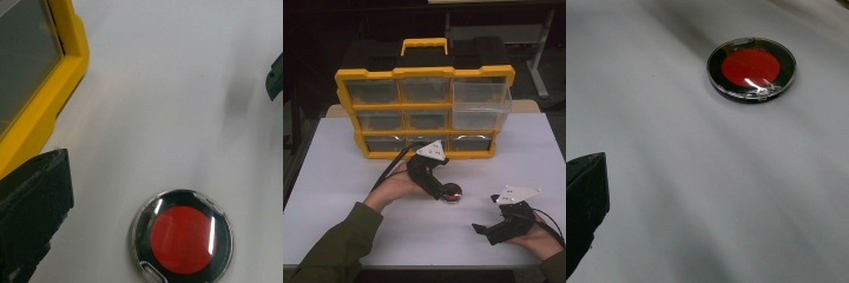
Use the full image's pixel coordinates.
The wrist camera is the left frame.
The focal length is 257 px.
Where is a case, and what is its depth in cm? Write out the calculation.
Location: (182, 240)
Edge pixels: (131, 236), (232, 236)
Size in pixels = 232 − 131 = 101 px
Physical size ≈ 6.3 cm
Depth = focal length × physical size ÷ size in pixels = 257 × 6.3 ÷ 101 = 16.0 cm
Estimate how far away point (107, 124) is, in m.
0.214
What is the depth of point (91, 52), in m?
0.263
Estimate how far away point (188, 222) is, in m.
0.163
